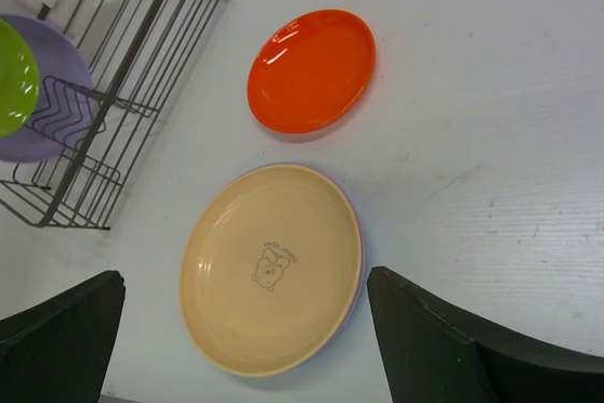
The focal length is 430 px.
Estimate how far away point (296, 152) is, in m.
0.461
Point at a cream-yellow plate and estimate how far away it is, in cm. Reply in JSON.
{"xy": [271, 272], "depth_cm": 41.1}
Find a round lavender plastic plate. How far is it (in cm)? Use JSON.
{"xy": [61, 116], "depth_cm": 61.2}
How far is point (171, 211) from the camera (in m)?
0.528
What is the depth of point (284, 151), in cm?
46.9
